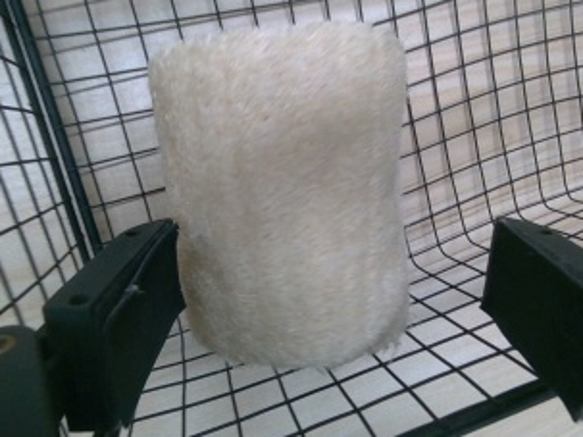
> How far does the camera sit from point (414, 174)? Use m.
0.166 m.
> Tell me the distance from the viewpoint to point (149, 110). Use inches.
I'd estimate 5.4 in.
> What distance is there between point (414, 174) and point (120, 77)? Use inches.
I get 4.4 in.
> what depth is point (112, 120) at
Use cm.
I'd estimate 13.5 cm.
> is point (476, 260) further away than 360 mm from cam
no
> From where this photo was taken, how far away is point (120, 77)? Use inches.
5.3 in from the camera.
